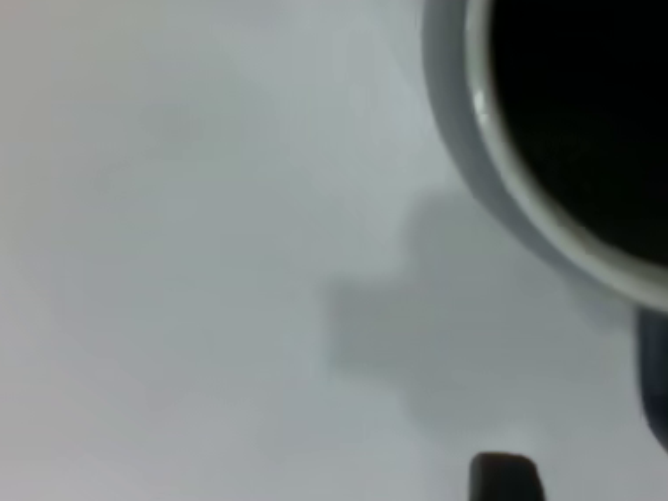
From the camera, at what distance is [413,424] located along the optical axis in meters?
0.269

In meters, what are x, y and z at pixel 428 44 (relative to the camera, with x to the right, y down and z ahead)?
(0.022, -0.048, 0.246)

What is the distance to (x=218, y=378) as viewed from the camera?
10.64 inches

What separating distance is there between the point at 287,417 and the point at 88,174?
0.077 m

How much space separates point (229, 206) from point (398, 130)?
0.045m

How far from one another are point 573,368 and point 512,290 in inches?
0.99

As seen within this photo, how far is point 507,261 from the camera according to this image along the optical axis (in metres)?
0.257

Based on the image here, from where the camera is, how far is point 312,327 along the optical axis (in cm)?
26.5

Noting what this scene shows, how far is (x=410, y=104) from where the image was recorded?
9.83 inches

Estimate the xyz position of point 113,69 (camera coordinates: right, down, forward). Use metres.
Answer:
(-0.052, -0.043, 0.253)

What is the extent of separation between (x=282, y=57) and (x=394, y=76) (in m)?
0.027

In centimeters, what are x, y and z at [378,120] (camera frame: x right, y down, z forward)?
(1.1, -3.1, 25.1)

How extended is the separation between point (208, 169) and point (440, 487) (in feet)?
0.326

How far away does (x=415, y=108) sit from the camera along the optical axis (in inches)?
9.83

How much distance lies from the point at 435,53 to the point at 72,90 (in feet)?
0.281

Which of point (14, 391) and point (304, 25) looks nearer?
point (304, 25)

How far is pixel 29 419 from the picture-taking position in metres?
0.277

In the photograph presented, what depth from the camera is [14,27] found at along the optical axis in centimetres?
25.4

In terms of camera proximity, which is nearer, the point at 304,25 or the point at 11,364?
the point at 304,25

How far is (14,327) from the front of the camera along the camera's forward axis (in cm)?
27.1
